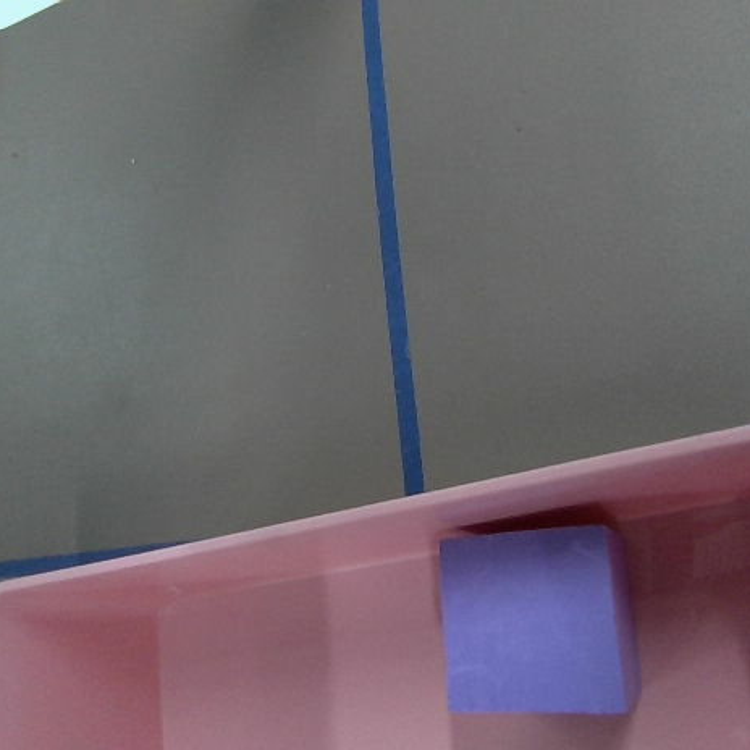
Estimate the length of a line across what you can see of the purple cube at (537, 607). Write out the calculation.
True size: about 6.1 cm
Endpoints: (532, 530), (545, 712)
Apparent size = sqrt((545 - 532)^2 + (712 - 530)^2) = 182 px
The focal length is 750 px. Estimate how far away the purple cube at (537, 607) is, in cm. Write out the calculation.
Depth = focal length * true size / apparent size = 750 * 6.1 / 182 = 25.1 cm
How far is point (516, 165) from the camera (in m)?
0.372
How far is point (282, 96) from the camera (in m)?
0.443
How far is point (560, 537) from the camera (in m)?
0.266
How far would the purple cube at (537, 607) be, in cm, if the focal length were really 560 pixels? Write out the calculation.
Depth = focal length * true size / apparent size = 560 * 6.1 / 182 = 18.8 cm
